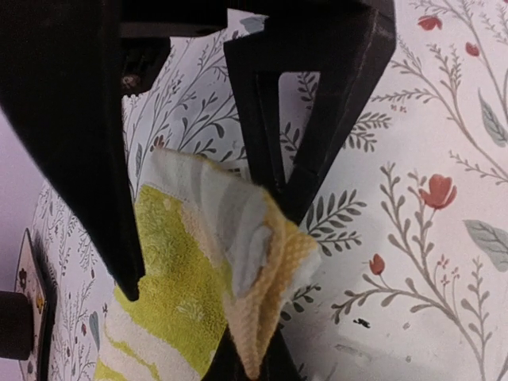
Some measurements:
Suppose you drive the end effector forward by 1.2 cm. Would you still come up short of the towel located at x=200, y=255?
Yes.
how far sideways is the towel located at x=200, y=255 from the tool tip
Something like 2 cm left.
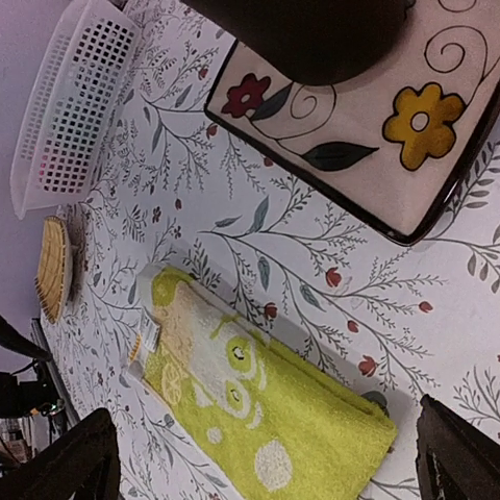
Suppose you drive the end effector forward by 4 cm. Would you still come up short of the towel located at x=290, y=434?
Yes.
